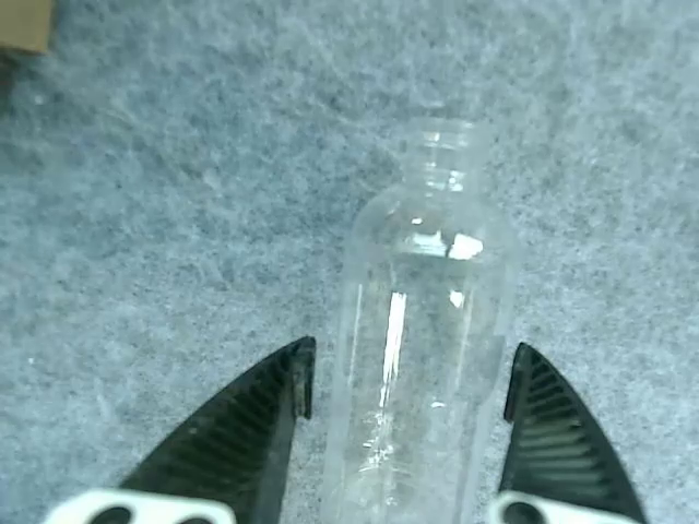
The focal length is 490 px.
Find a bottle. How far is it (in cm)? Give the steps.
Position in the image: (428, 286)
Opposite edges: (341, 317), (503, 333)
Size in the image = √((503 − 341)² + (333 − 317)²) = 163 px
True size ≈ 4.8 cm
Distance = focal length × true size / size in the image = 490 × 4.8 / 163 = 14.4 cm
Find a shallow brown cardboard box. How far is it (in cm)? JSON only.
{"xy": [25, 19], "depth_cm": 10.4}
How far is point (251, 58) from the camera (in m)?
0.119
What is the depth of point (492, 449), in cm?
15.5
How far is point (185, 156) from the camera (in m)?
0.124
